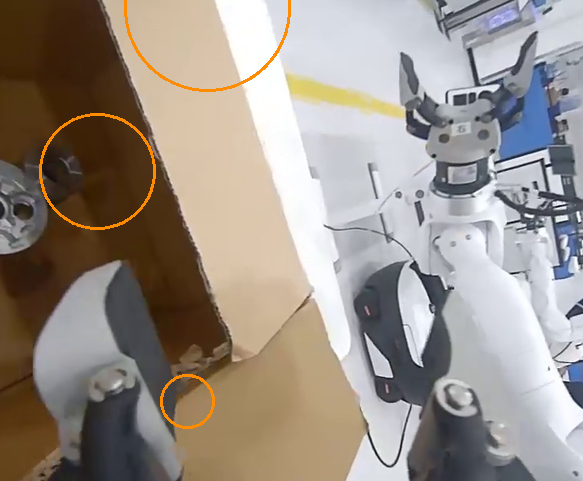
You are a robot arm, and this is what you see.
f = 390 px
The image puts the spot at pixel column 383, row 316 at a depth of 1.8 m.
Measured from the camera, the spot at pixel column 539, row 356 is 0.4 m away.
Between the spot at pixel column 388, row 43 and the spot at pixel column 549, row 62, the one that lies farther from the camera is the spot at pixel column 549, row 62.
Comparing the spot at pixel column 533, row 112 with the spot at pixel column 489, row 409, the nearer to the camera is the spot at pixel column 489, row 409.
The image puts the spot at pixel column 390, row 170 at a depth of 2.7 m.
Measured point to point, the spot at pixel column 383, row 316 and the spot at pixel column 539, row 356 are 1.4 m apart.
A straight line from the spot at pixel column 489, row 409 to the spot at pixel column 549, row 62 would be 6.7 m long.
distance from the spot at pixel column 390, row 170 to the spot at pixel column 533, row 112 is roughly 3.5 m
